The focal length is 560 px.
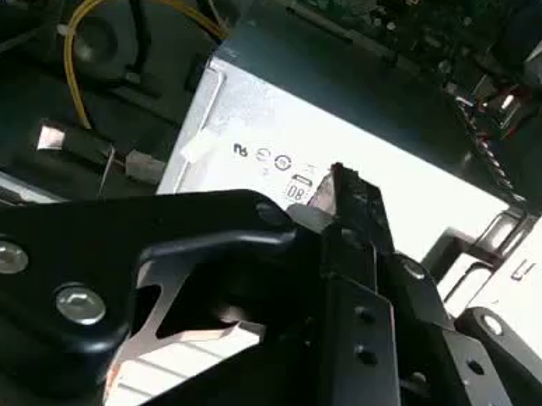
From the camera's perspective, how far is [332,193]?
146 millimetres

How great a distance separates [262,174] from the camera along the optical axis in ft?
0.735

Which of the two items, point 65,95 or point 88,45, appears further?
point 88,45

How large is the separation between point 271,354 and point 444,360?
1.15 inches

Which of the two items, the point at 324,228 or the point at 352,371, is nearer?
the point at 352,371

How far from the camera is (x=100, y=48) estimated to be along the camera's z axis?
14.26 inches

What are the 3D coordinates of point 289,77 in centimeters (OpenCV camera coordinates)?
(0.8, -5.0, 22.4)

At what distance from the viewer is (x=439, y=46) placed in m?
0.330

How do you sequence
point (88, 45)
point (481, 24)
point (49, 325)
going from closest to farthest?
point (49, 325)
point (481, 24)
point (88, 45)

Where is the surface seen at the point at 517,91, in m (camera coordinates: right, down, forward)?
(0.130, -0.059, 0.287)

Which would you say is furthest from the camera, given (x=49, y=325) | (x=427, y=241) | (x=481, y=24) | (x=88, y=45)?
(x=88, y=45)

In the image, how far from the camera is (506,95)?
304 mm

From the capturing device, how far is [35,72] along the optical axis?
1.135ft

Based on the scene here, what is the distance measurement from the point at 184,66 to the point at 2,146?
143 mm

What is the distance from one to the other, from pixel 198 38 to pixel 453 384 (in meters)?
0.307

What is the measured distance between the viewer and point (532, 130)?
253 mm

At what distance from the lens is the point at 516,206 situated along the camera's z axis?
8.68 inches

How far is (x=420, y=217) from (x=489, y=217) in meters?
0.028

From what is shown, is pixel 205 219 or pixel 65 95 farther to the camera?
pixel 65 95

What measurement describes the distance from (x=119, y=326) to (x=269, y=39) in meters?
0.210

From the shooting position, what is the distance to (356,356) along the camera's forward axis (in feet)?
0.266

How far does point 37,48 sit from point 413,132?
0.244 meters

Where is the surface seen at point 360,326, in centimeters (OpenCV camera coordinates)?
(1.4, 2.0, 8.8)
